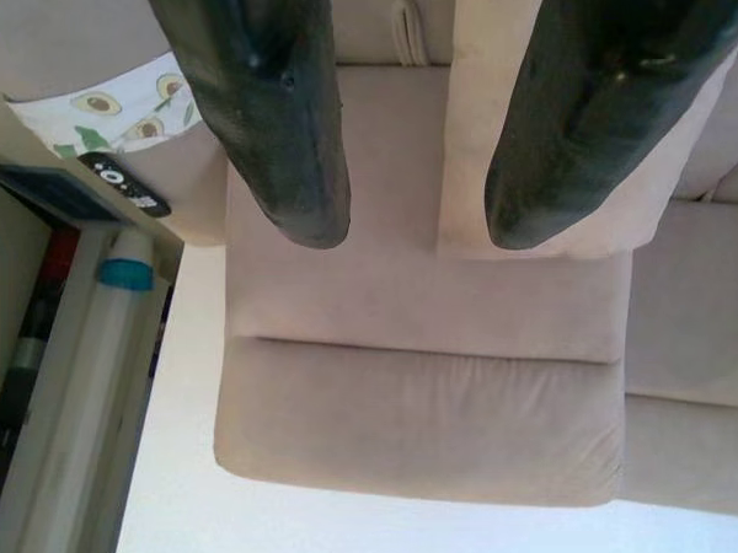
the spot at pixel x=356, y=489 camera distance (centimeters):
70
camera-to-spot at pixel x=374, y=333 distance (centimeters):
71
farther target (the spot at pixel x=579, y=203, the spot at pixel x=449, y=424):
spot at pixel x=449, y=424
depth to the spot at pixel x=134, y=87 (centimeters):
57
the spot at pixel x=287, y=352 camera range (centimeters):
74
